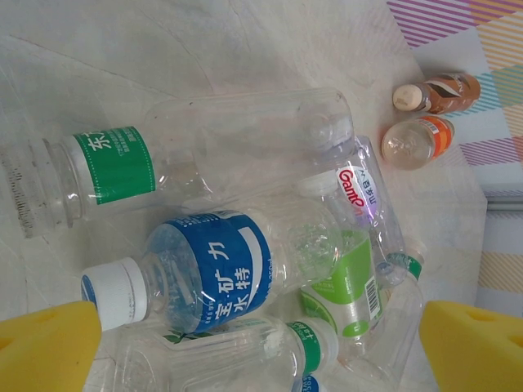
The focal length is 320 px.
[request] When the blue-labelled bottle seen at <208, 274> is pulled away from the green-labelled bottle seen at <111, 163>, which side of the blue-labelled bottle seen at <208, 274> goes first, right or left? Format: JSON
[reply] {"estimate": "right"}
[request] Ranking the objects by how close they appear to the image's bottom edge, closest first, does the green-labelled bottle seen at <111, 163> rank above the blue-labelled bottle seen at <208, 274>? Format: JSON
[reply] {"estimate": "no"}
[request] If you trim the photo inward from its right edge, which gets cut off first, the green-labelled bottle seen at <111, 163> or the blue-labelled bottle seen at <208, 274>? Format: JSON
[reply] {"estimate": "the blue-labelled bottle"}
